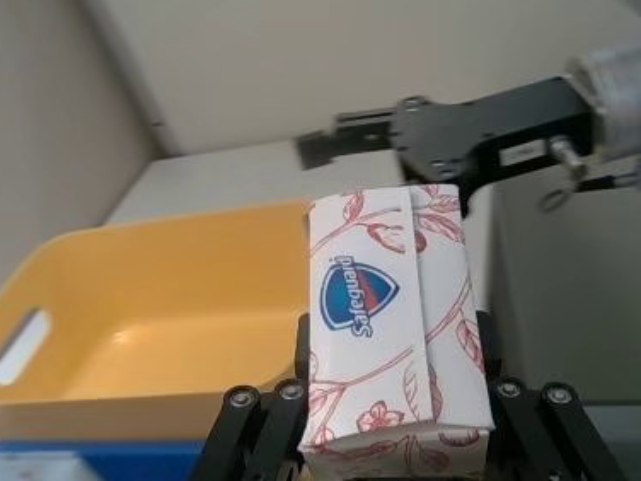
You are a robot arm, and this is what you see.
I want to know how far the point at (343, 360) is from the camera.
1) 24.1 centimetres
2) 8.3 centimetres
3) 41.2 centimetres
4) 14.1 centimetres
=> 4
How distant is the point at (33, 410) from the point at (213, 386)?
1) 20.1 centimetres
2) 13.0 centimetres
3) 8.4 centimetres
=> 2
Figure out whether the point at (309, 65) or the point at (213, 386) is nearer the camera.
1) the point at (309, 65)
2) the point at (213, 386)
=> 2
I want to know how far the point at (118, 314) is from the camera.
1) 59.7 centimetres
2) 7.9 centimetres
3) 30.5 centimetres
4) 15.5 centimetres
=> 1
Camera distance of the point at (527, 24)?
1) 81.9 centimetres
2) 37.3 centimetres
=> 1
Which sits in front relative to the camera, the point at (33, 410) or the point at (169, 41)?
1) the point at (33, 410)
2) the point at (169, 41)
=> 1
